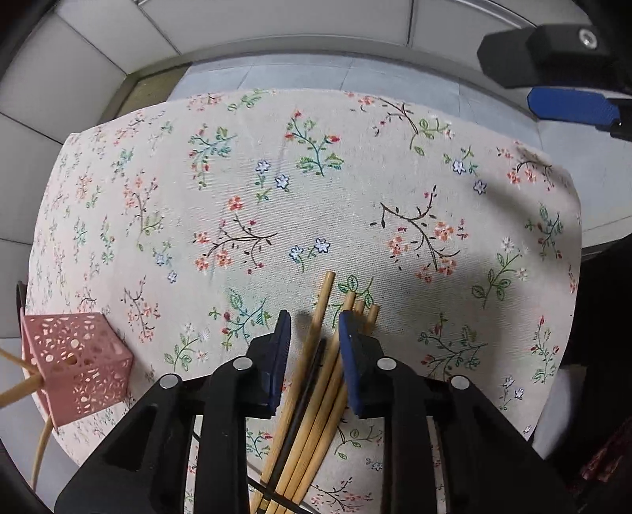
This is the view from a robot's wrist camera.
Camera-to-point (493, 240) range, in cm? 11.7
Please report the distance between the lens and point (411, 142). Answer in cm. 13.0
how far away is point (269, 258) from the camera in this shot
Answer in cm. 14.0
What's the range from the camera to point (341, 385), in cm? 12.8
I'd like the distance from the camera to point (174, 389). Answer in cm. 5.9
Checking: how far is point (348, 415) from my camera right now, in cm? 12.5
